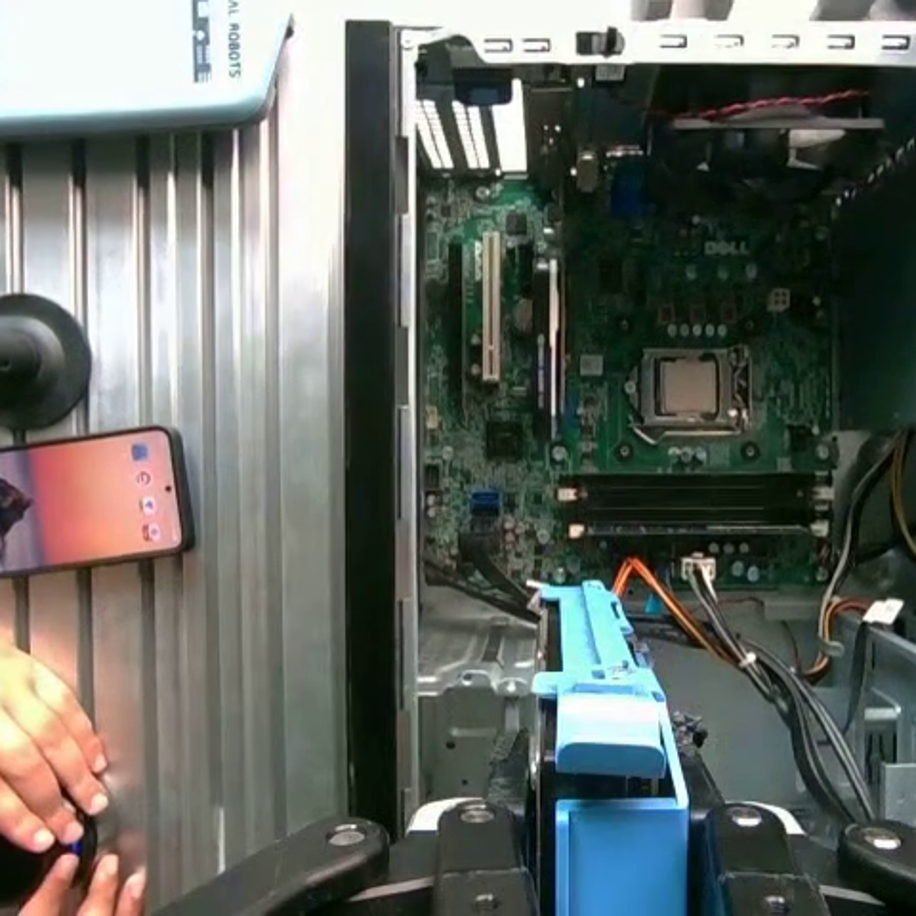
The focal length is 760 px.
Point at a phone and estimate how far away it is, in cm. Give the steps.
Position in the image: (88, 500)
Edges: (50, 442), (67, 567)
Size in pixels = sqrt((67 - 50)^2 + (567 - 442)^2) = 126 px
Actual size ≈ 7.6 cm
Distance from the camera = focal length * actual size / size in pixels = 760 * 7.6 / 126 = 45.8 cm
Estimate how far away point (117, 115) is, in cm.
43.0
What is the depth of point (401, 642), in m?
0.296
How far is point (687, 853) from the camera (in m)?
0.119
